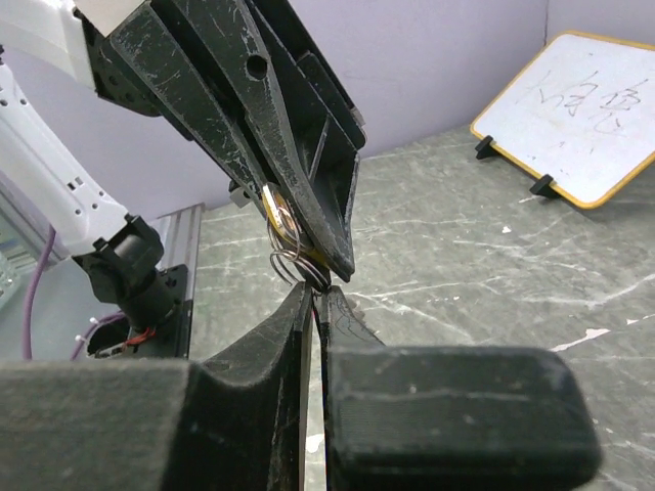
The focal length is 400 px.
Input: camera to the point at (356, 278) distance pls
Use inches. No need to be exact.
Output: 21
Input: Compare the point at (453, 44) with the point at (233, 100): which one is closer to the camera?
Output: point at (233, 100)
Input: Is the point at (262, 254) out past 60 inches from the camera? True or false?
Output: false
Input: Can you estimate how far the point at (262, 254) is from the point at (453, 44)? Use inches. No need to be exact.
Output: 20
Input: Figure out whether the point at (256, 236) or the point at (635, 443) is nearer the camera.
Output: point at (635, 443)
